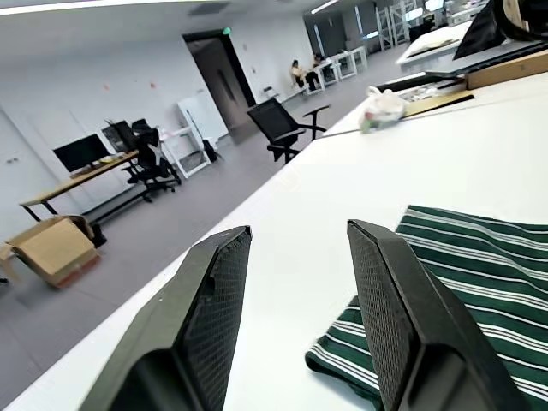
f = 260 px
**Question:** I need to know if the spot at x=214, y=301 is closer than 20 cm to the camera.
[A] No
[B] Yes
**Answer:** [B]

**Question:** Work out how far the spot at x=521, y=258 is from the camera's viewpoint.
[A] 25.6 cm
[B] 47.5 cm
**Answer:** [A]

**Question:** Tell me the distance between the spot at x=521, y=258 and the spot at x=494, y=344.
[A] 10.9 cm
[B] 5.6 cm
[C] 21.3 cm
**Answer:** [A]

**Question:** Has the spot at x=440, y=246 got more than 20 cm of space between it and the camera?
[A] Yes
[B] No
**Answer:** [A]

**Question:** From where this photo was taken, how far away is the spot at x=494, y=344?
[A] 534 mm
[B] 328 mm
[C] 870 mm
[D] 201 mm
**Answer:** [D]

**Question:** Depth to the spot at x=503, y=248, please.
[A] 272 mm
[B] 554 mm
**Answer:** [A]

